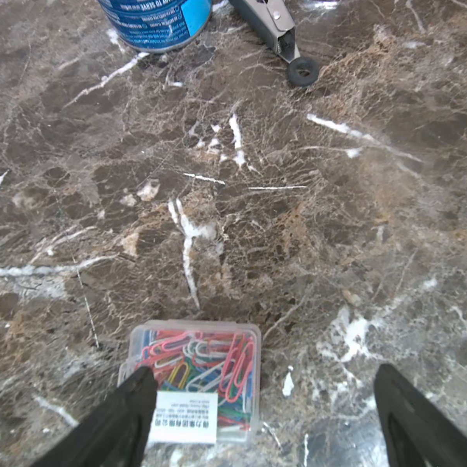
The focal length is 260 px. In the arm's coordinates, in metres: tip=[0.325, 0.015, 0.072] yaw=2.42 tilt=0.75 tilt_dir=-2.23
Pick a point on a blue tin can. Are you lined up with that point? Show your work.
Blue tin can: at (156, 25)
Where the gripper would land if it went straight down: (273, 355)
Gap right in the image ≈ -0.085 m
Gap up in the image ≈ 0.209 m
Image right, in the arm's axes = (cos(yaw), sin(yaw)) = (cos(2.42), sin(2.42)) = (-0.751, 0.661)
Image up, in the arm's axes = (-sin(yaw), cos(yaw)) = (-0.661, -0.751)
Move = gap right × image right + gap up × image up = -0.085 × (-0.751, 0.661) + 0.209 × (-0.661, -0.751) = (-0.074, -0.213) m
Target = tip + move = (0.325, 0.015) + (-0.074, -0.213) = (0.251, -0.198) m
Distance to move = √((-0.074)² + (-0.213)²) = 0.225 m
Lined up (within 0.02 m)? 0.225 ≥ 0.02, so no
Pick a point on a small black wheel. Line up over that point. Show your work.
Small black wheel: at (304, 69)
Where the gripper would land if it went straight down: (273, 355)
Gap right in the image ≈ 0.023 m
Gap up in the image ≈ 0.187 m
Image right, in the arm's axes = (cos(yaw), sin(yaw)) = (cos(2.42), sin(2.42)) = (-0.751, 0.661)
Image up, in the arm's axes = (-sin(yaw), cos(yaw)) = (-0.661, -0.751)
Move = gap right × image right + gap up × image up = 0.023 × (-0.751, 0.661) + 0.187 × (-0.661, -0.751) = (-0.141, -0.125) m
Target = tip + move = (0.325, 0.015) + (-0.141, -0.125) = (0.184, -0.110) m
Distance to move = √((-0.141)² + (-0.125)²) = 0.188 m
Lined up already (within 0.02 m)? 0.188 ≥ 0.02, so no
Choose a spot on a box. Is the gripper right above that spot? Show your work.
Box: at (190, 351)
Where the gripper would land if it went straight down: (273, 355)
Gap right in the image ≈ -0.042 m
Gap up in the image ≈ 0.004 m
Image right, in the arm's axes = (cos(yaw), sin(yaw)) = (cos(2.42), sin(2.42)) = (-0.751, 0.661)
Image up, in the arm's axes = (-sin(yaw), cos(yaw)) = (-0.661, -0.751)
Move = gap right × image right + gap up × image up = -0.042 × (-0.751, 0.661) + 0.004 × (-0.661, -0.751) = (0.029, -0.031) m
Target = tip + move = (0.325, 0.015) + (0.029, -0.031) = (0.354, -0.016) m
Distance to move = √(0.029² + (-0.031)²) = 0.042 m
Lined up (within 0.02 m)? 0.042 ≥ 0.02, so no
